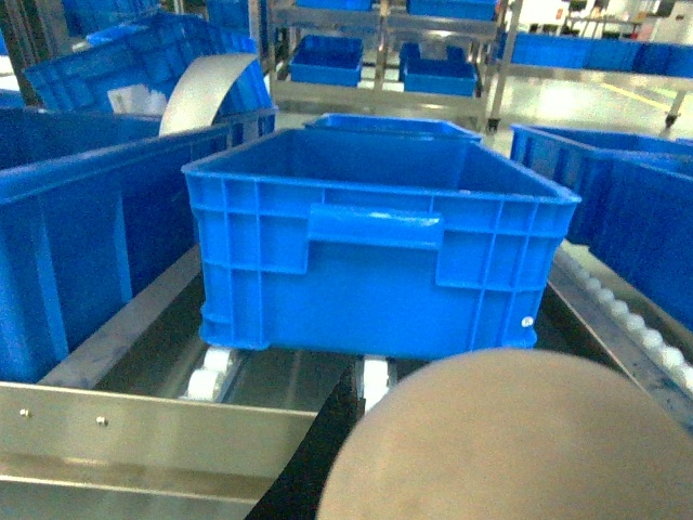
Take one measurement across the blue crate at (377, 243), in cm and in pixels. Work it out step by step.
Real size: about 29.3 cm
Endpoints: (199, 234), (553, 253)
Size in the image = sqrt((553 - 199)^2 + (253 - 234)^2) = 355 px
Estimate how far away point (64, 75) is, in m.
0.789
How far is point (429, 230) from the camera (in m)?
0.328
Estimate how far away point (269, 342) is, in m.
0.402
